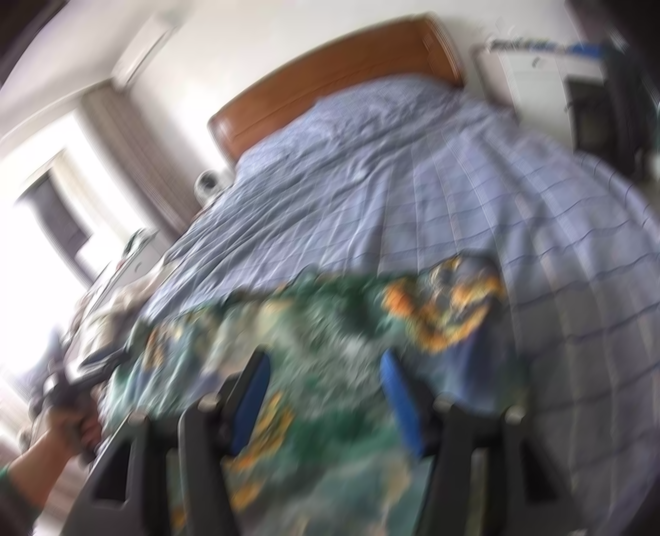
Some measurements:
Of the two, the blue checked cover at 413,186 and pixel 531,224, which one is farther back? the blue checked cover at 413,186
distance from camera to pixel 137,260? ~1.879 m
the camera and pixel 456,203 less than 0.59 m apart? yes
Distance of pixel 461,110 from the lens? ~0.705 m
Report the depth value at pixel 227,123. ~1.607 m
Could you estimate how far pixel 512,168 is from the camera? ~0.299 m
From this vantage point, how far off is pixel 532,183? ~0.254 m
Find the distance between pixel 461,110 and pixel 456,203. ~0.760 m
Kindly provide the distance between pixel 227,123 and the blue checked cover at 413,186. ~1.875 m
